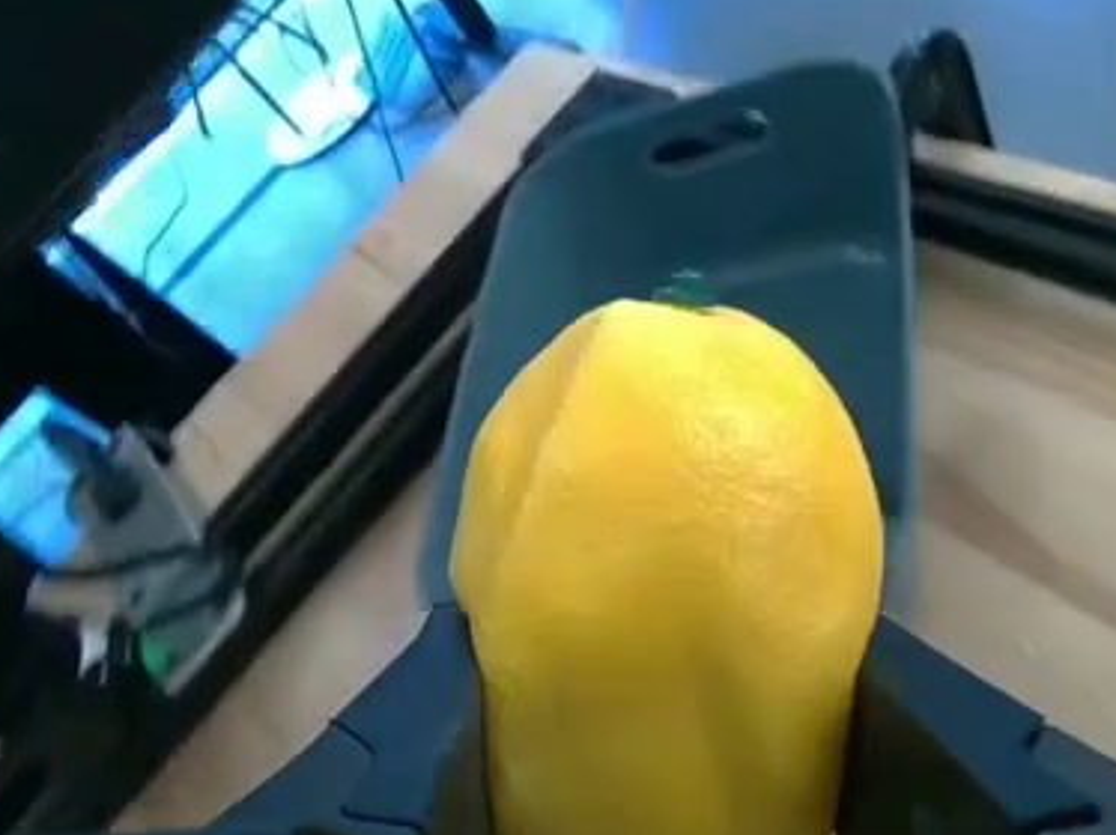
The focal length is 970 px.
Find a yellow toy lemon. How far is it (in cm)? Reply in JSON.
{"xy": [666, 550], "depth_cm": 8.6}
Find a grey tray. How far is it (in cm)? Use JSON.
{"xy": [726, 195], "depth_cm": 36.9}
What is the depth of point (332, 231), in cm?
234.9
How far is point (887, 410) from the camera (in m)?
0.33
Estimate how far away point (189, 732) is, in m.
0.42
